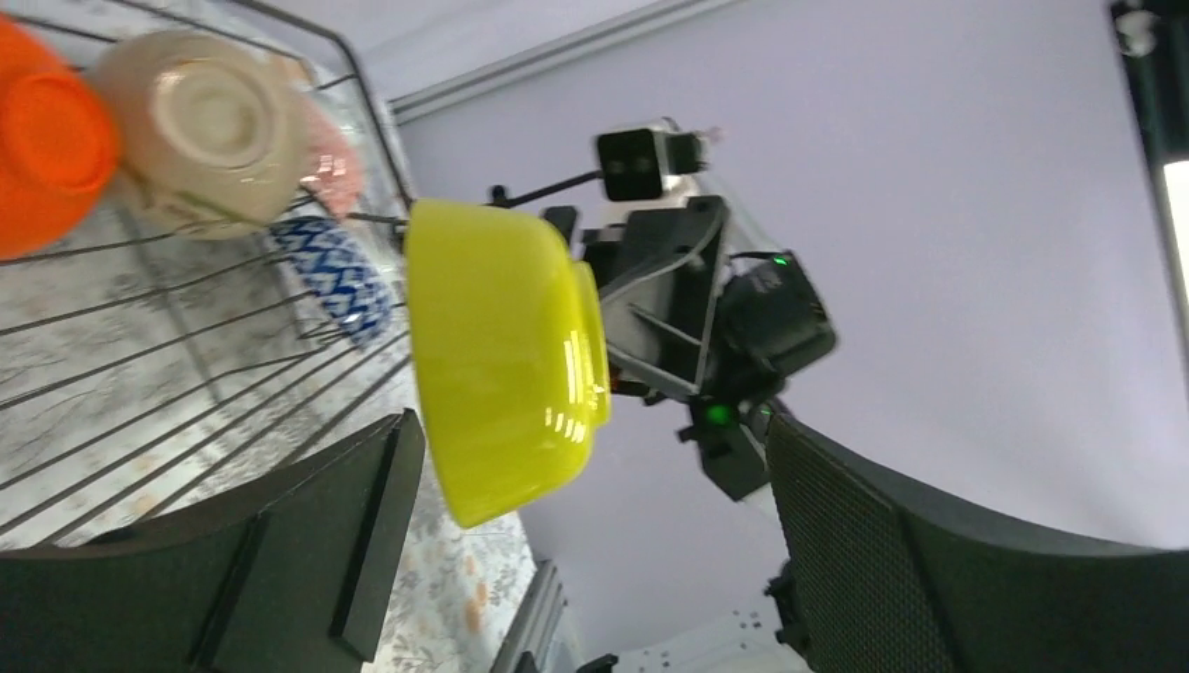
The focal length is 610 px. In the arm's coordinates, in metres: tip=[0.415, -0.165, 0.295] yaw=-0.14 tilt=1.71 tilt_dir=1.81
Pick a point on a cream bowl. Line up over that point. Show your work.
Cream bowl: pixel (208, 112)
Spot straight below the gripper: left of the image
Gap right in the image ~ -0.117 m (measured parallel to the ground, though from here the point appears right of the landing spot)
Gap up in the image ~ 0.211 m
Image right, in the arm's axes = (cos(yaw), sin(yaw)) = (cos(-0.14), sin(-0.14)) = (0.990, -0.140)
Image up, in the arm's axes = (-sin(yaw), cos(yaw)) = (0.140, 0.990)
Move = gap right * image right + gap up * image up = -0.117 * (0.990, -0.140) + 0.211 * (0.140, 0.990) = (-0.086, 0.225) m
New position = tip + move = (0.415, -0.165) + (-0.086, 0.225) = (0.329, 0.060) m
Distance to move = sqrt((-0.086)**2 + 0.225**2) = 0.241 m
Already lined up (within 0.02 m)? 0.241 >= 0.02, so no
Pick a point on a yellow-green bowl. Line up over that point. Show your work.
Yellow-green bowl: pixel (501, 300)
Spot straight below the gripper: left of the image
Gap right in the image ~ -0.027 m (measured parallel to the ground, though from here the point appears right of the landing spot)
Gap up in the image ~ 0.027 m
Image right, in the arm's axes = (cos(yaw), sin(yaw)) = (cos(-0.14), sin(-0.14)) = (0.990, -0.140)
Image up, in the arm's axes = (-sin(yaw), cos(yaw)) = (0.140, 0.990)
Move = gap right * image right + gap up * image up = -0.027 * (0.990, -0.140) + 0.027 * (0.140, 0.990) = (-0.023, 0.031) m
New position = tip + move = (0.415, -0.165) + (-0.023, 0.031) = (0.392, -0.134) m
Distance to move = sqrt((-0.023)**2 + 0.031**2) = 0.039 m
Already lined up (within 0.02 m)? 0.039 >= 0.02, so no
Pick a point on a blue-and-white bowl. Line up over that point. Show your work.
Blue-and-white bowl: pixel (335, 272)
Spot straight below the gripper: left of the image
Gap right in the image ~ -0.005 m (measured parallel to the ground, though from here the point appears right of the landing spot)
Gap up in the image ~ 0.264 m
Image right, in the arm's axes = (cos(yaw), sin(yaw)) = (cos(-0.14), sin(-0.14)) = (0.990, -0.140)
Image up, in the arm's axes = (-sin(yaw), cos(yaw)) = (0.140, 0.990)
Move = gap right * image right + gap up * image up = -0.005 * (0.990, -0.140) + 0.264 * (0.140, 0.990) = (0.032, 0.262) m
New position = tip + move = (0.415, -0.165) + (0.032, 0.262) = (0.447, 0.097) m
Distance to move = sqrt(0.032**2 + 0.262**2) = 0.264 m
Already lined up (within 0.02 m)? 0.264 >= 0.02, so no
